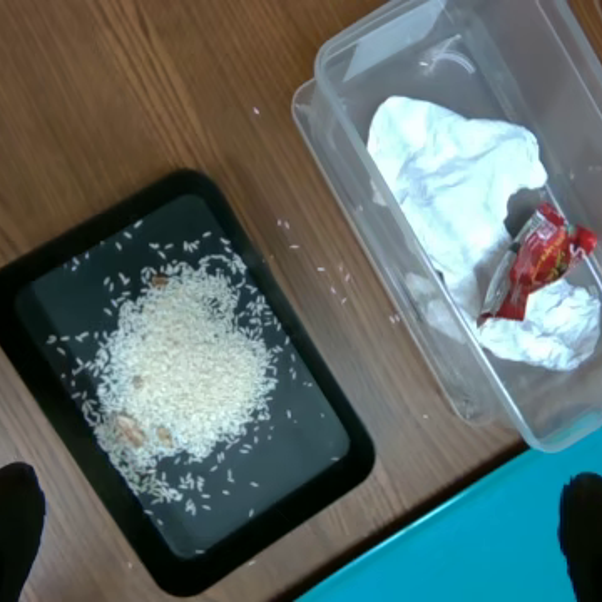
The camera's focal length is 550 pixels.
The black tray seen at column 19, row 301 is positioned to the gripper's left.
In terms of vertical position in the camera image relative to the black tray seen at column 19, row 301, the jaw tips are further down.
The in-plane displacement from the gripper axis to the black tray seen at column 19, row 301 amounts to 21.5 cm left and 10.5 cm down.
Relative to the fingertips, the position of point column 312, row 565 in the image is lower.
